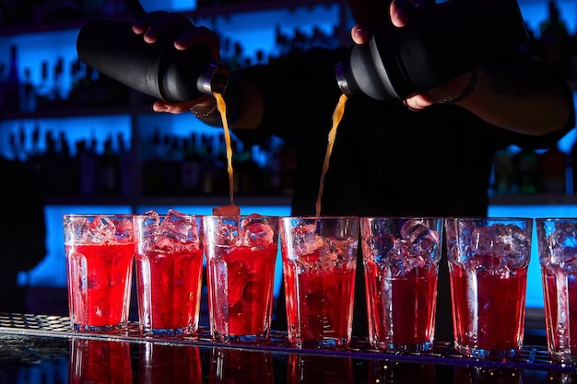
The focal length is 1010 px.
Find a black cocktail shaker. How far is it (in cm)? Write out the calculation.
Pixel: (150, 60)
Edges: (76, 40), (226, 84)
Apparent size = sqrt((226 - 76)^2 + (84 - 40)^2) = 156 px
Physical size ≈ 22.7 cm
Depth = focal length * physical size / apparent size = 1010 * 22.7 / 156 = 147.0 cm
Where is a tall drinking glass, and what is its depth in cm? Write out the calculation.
Pixel: (488, 284)
Edges: (488, 217), (489, 357)
Apparent size = sqrt((489 - 488)^2 + (357 - 217)^2) = 140 px
Physical size ≈ 17.1 cm
Depth = focal length * physical size / apparent size = 1010 * 17.1 / 140 = 123.4 cm
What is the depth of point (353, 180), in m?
2.106
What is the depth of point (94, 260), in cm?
136.5
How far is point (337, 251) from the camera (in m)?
1.273
